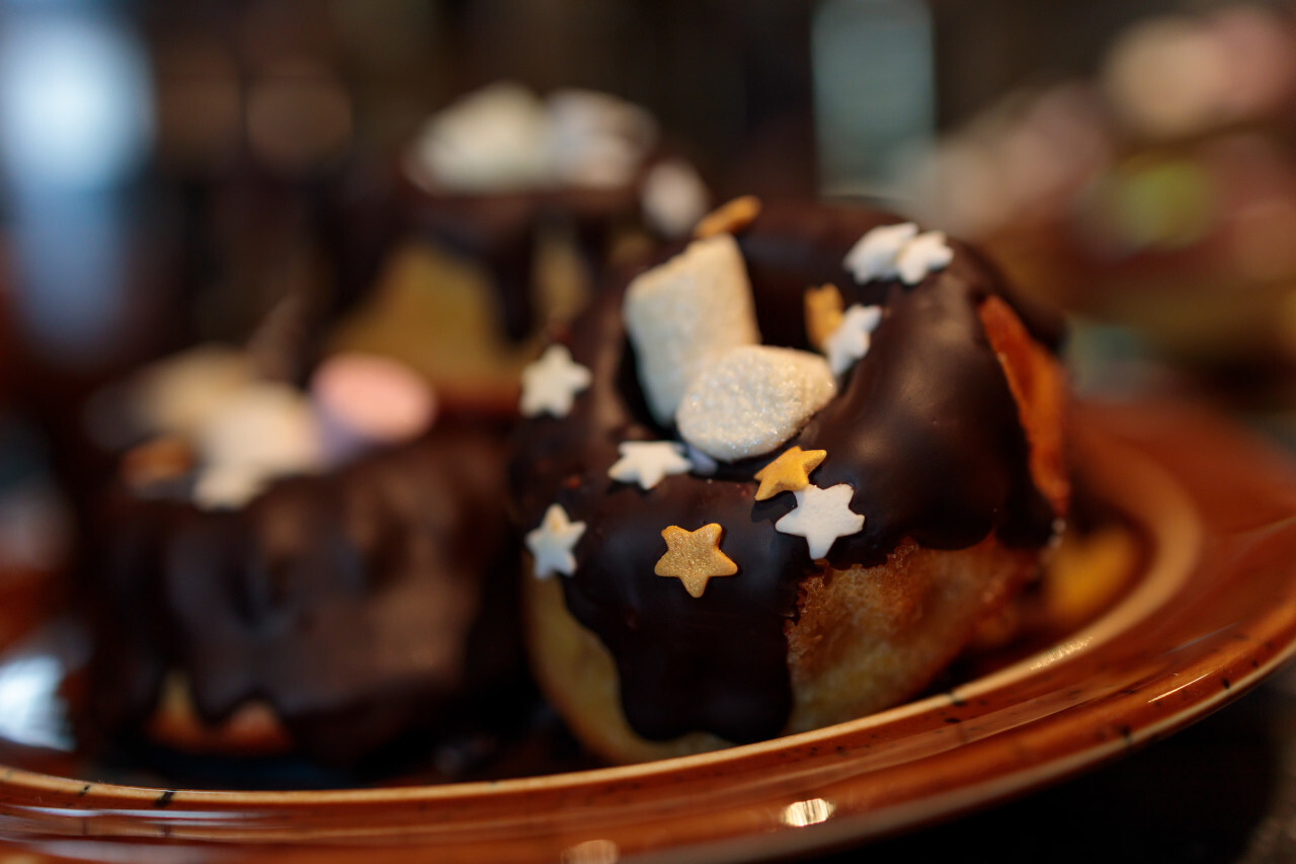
To grasp the pink marshmallow in background at pixel (369,403), the gripper must open about 1.4cm.
Measured across, the chocolate glazed cake at pixel (781,600) comes to 6.7cm.
Of the blurred cake in background at pixel (499,231) and the marshmallow piece at pixel (689,318), the lower depth value goes to the marshmallow piece.
Measured in 3D, the distance from the pink marshmallow in background at pixel (369,403) to the blurred cake in background at pixel (499,231) is 3.9cm.
Ranking the gold sugar star at pixel (694,557) and the pink marshmallow in background at pixel (369,403) by depth, the farther comes out as the pink marshmallow in background.
